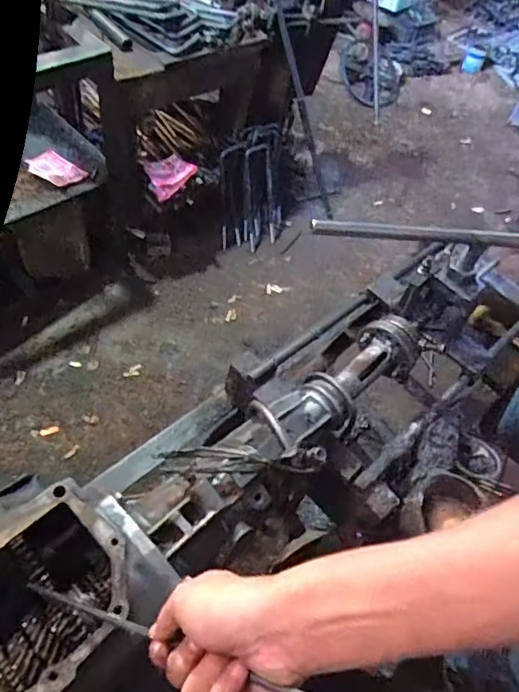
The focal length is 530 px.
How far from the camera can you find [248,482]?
0.567 metres

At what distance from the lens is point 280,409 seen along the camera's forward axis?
2.175ft

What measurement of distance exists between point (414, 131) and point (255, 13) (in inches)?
52.72

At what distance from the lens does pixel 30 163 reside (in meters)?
1.524

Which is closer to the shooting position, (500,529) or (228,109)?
(500,529)

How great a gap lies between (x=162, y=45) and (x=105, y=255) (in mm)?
628

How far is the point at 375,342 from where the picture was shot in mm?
752

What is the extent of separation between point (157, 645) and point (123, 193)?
1.473m

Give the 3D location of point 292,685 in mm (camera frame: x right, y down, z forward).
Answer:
(19, 198, 307)

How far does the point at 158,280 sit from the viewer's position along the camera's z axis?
181.3cm

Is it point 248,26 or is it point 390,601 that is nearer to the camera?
point 390,601

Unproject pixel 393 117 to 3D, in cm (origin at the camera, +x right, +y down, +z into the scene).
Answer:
(67.3, -114.8, 264.9)

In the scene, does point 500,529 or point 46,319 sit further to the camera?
point 46,319

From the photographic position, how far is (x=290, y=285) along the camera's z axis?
1.823 m

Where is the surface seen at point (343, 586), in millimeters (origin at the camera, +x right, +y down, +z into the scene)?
(49, 142, 310)

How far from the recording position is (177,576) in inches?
19.32

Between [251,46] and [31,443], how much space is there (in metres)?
1.284

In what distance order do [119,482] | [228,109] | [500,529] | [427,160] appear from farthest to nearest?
1. [427,160]
2. [228,109]
3. [119,482]
4. [500,529]

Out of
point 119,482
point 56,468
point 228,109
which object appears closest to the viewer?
point 119,482

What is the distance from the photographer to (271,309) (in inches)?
70.08

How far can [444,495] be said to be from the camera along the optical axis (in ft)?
2.401

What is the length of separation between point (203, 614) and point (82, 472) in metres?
1.123

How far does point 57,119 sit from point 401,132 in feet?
5.542
